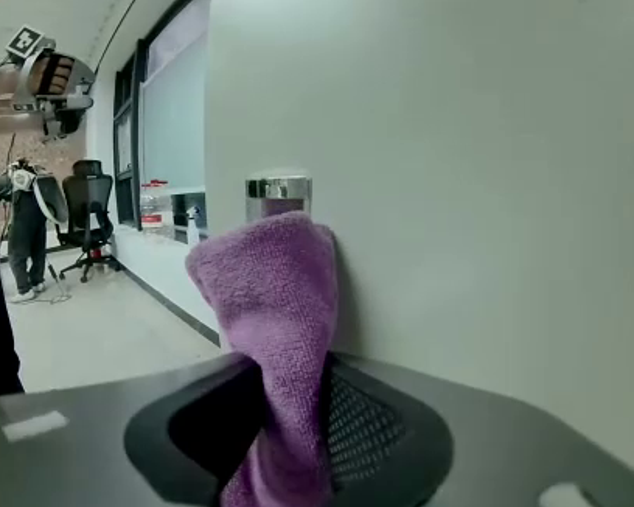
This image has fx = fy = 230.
The distance from the camera to the surface at [107, 157] is 2341 mm.
The distance from the camera to the surface at [406, 294] is 99 mm.
The distance from the camera to the surface at [154, 178] is 1919 mm.
The distance from the camera to the surface at [296, 87] is 100 mm.
